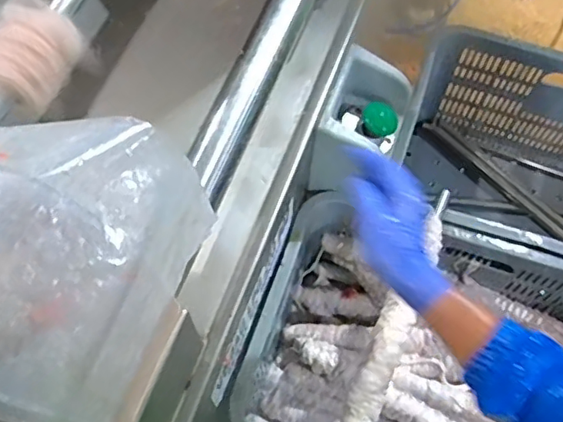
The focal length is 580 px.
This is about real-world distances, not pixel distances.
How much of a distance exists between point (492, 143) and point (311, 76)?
56.2 centimetres

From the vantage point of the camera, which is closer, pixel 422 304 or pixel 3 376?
pixel 3 376

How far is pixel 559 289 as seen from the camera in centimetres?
82.6

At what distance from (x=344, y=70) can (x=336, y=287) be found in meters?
0.375

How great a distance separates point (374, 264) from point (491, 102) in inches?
26.26

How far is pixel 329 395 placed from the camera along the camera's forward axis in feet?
2.790

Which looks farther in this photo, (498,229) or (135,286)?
(498,229)

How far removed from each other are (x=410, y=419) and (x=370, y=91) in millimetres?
466

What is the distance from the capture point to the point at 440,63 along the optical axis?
3.444 feet

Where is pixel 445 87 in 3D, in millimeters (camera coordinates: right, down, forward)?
(310, -232, 1080)

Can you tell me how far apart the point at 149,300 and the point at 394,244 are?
233 millimetres

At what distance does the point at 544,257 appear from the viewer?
2.560 feet

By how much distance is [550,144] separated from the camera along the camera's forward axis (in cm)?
111.4

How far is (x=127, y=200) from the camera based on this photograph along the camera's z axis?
359mm

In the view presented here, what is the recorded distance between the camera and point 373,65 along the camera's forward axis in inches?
30.19

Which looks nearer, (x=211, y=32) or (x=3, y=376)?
(x=3, y=376)

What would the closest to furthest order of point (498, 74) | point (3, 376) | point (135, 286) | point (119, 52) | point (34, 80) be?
1. point (3, 376)
2. point (135, 286)
3. point (34, 80)
4. point (119, 52)
5. point (498, 74)

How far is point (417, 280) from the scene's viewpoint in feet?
1.703

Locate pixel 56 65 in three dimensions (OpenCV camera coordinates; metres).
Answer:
(-0.187, -0.121, 0.493)

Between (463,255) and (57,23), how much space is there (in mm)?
611

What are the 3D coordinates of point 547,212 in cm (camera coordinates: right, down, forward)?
(50.5, 0.3, 107.5)

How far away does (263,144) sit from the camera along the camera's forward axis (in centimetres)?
69.0

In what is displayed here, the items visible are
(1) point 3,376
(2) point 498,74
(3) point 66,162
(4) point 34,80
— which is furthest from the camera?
(2) point 498,74
